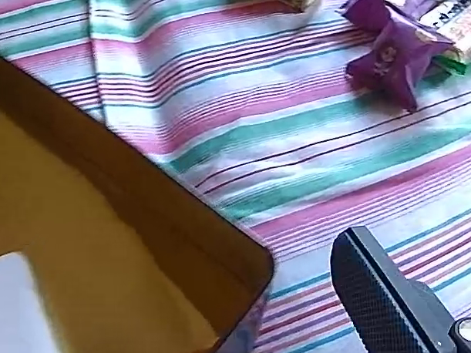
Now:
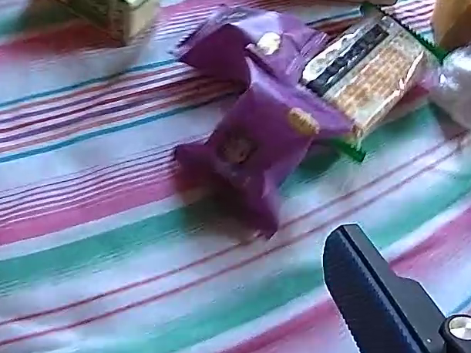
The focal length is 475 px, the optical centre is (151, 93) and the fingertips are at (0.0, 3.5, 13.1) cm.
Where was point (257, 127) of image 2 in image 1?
[399, 40]
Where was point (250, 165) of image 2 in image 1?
[396, 63]
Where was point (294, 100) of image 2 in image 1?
[419, 27]
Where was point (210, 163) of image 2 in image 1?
[371, 68]
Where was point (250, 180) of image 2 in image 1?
[397, 75]
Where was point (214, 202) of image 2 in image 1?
[376, 94]
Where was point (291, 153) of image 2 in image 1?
[421, 55]
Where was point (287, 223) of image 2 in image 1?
[423, 108]
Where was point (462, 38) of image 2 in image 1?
out of view
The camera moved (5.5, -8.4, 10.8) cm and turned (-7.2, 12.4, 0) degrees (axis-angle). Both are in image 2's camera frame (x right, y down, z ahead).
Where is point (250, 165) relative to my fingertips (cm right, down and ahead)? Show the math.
In image 1: (396, 63)
Lens distortion: large, but it has little effect on this depth
Without the rotation = (396, 63) rotated by (7.2, -12.4, 0) degrees = (280, 7)
Parallax in y = 7 - 165 = -158 px
Pixels from centre = 7 - 93 = -86 px
Depth = (focal length * move down - pixels from centre * move ahead) / parallax = (475 * (-8.4) - (-86) * 10.8) / (-158) = (-3990 - (-928.8)) / (-158) = -3061.2 / (-158) = 19.4 cm
Right of the camera = (x - centre x) * depth / focal length = (250 - 151) * 19.4 / 475 = 4.0 cm
Down from the camera = (y - centre y) * depth / focal length = (165 - 93) * 19.4 / 475 = 2.9 cm
Offset = (right, down, depth) - fingertips = (4.0, 2.9, 19.4) - (0.0, 3.5, 13.1) = (4.0, -0.6, 6.3) cm
Between the fingers? no
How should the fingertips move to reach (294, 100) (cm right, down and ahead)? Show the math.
In image 1: (419, 27)
Lens distortion: too large to triangulate
Depth by eye: about 19.5 cm
Right of the camera: about 6.1 cm
Down from the camera: about 0.3 cm
Offset = (right, down, depth) - fingertips = (6.1, 0.3, 19.5) - (0.0, 3.5, 13.1) = (6.1, -3.2, 6.4) cm
Between the fingers? no
